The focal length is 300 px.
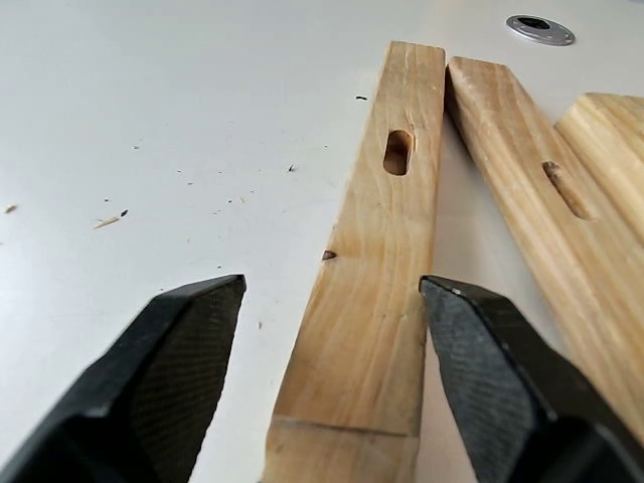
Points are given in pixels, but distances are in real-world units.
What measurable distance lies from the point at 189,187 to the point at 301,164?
53 mm

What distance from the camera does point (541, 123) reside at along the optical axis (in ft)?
0.47

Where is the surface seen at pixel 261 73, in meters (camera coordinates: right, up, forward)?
(-0.044, 0.122, 0.197)

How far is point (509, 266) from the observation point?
121mm

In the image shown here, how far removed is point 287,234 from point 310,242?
0.01 meters

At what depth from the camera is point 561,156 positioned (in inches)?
5.15

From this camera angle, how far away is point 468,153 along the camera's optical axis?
161mm

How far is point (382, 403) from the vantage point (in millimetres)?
77

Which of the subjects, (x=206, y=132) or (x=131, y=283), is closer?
(x=131, y=283)

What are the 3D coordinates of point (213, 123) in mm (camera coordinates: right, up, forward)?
(-62, 76, 166)

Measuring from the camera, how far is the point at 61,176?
0.14 m

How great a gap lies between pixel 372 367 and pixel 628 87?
287 mm

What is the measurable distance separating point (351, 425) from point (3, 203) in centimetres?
16.7

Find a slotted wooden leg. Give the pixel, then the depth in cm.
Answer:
(387, 231), 10.8 cm

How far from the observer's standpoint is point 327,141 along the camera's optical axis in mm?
162

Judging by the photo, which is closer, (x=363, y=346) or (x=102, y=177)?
(x=363, y=346)

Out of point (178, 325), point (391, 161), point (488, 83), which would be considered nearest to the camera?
point (178, 325)

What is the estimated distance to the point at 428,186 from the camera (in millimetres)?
117
